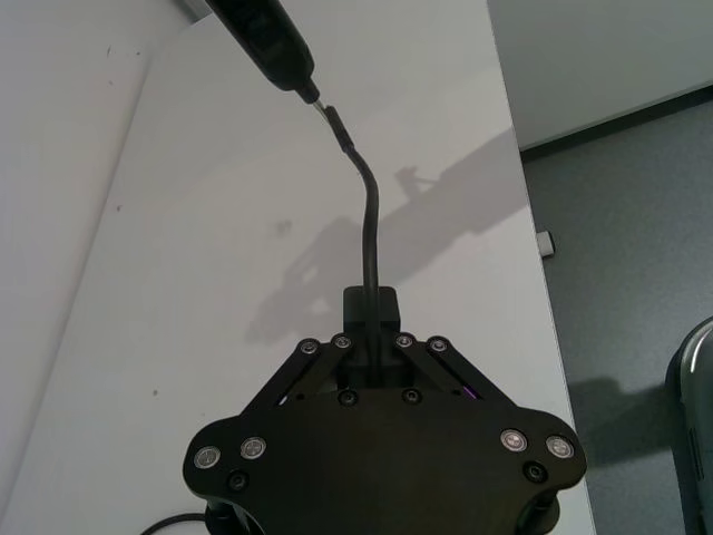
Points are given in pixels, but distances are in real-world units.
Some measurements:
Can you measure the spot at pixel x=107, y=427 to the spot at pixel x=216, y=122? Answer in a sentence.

A string stretched from the spot at pixel x=107, y=427 to the spot at pixel x=216, y=122 would measure 14.3in.

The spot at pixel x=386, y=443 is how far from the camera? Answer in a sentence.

The camera sees the spot at pixel x=386, y=443 at a depth of 4.2in.

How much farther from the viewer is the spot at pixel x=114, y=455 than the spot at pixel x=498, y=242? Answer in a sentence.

The difference in camera distance, the spot at pixel x=114, y=455 minus the spot at pixel x=498, y=242, is 3.0in.

